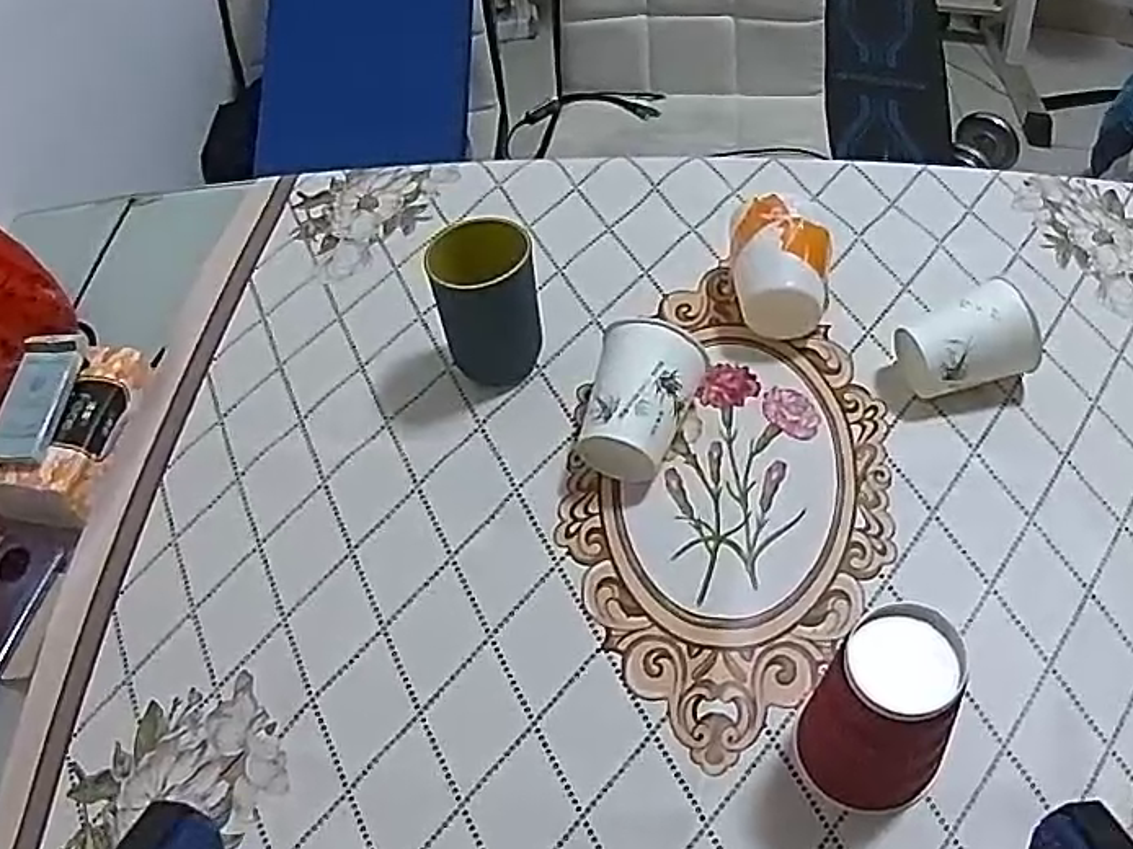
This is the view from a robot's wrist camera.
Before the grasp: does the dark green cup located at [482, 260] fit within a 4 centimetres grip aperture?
no
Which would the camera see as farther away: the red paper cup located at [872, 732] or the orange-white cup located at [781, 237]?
the orange-white cup
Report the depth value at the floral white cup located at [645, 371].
62.7 centimetres
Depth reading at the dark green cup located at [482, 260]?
66.7 centimetres
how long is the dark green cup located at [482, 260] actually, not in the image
12.0 centimetres
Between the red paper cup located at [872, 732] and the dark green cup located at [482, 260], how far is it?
40.8 centimetres
